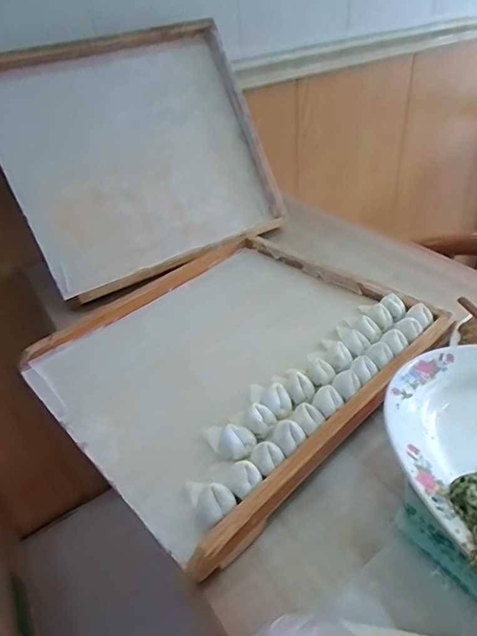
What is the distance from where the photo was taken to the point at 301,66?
1.064 metres

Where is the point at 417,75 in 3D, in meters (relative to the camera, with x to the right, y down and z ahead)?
(0.507, -0.686, 1.280)

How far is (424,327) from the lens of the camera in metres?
0.574

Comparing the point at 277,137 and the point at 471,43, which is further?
the point at 471,43

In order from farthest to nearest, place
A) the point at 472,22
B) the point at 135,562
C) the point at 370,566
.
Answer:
the point at 472,22
the point at 135,562
the point at 370,566

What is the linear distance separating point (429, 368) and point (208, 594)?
0.949 feet

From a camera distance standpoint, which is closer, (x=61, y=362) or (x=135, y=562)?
(x=61, y=362)

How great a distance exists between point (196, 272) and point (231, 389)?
27.6 centimetres

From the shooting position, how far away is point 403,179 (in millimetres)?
1476

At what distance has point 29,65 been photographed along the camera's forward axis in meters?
0.811

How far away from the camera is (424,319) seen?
583 mm

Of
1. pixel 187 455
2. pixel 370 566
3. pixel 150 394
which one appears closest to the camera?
pixel 370 566

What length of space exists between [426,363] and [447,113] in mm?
1284

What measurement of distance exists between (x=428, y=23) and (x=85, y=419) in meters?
1.345

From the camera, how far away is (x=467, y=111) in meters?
1.458

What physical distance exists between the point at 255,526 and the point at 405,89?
1293mm

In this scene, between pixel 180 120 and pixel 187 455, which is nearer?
pixel 187 455

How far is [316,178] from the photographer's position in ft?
4.195

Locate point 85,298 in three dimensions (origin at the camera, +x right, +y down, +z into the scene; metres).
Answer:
(-0.263, -0.033, 0.772)

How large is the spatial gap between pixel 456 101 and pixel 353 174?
1.380 feet

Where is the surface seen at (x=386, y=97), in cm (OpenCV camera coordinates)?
(41.5, -61.6, 126.1)

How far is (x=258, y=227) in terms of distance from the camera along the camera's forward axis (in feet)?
2.985

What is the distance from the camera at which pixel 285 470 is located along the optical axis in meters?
0.427
